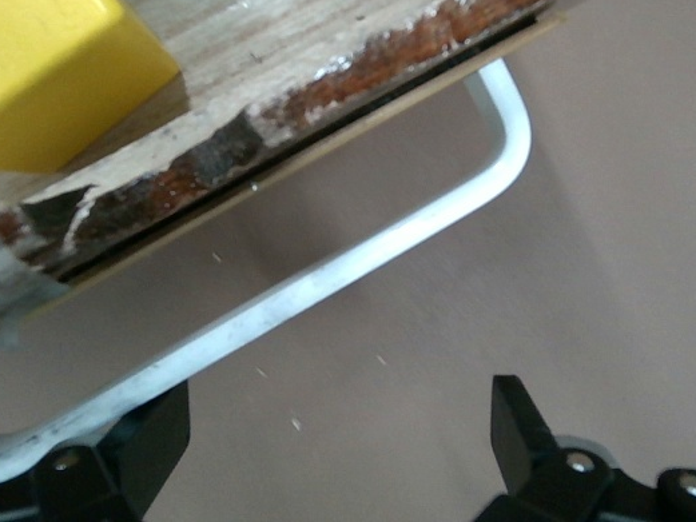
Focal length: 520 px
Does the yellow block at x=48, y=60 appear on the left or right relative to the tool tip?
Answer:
Left.
